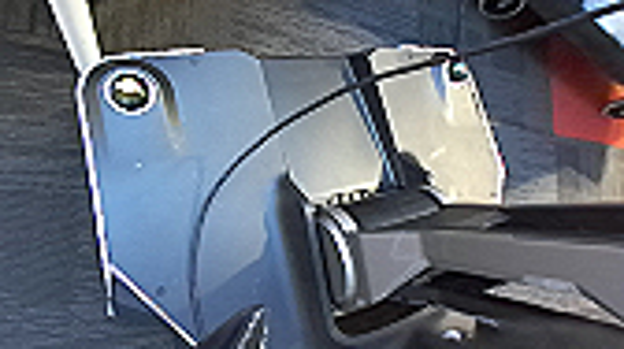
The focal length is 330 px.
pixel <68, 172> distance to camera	23.4 in
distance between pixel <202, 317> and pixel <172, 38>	22.7 in
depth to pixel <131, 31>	26.1 in
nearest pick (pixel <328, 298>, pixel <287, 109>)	Pixel <328, 298>
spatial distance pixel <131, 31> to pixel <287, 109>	15.8 in
